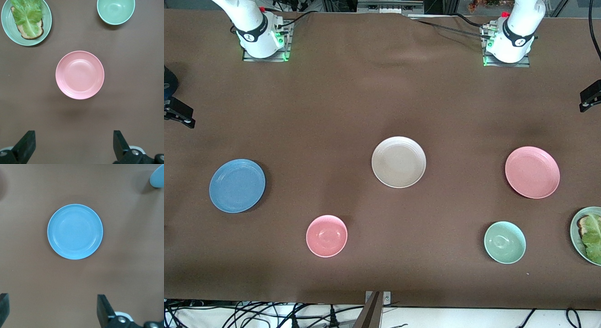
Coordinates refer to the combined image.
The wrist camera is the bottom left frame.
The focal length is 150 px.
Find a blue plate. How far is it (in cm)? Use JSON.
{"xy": [75, 231], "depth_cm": 55.1}
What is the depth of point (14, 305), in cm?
60.1
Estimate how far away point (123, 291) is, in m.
0.585
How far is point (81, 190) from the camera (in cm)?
53.7
